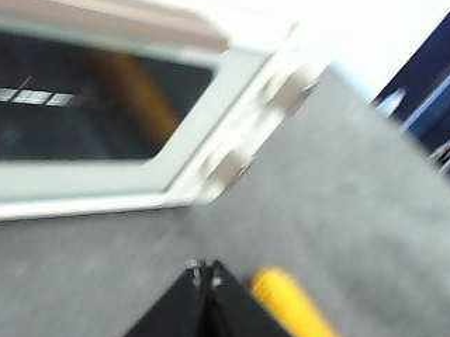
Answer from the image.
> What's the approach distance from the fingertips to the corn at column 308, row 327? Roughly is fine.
Close to 27 centimeters.
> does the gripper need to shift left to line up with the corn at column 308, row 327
No.
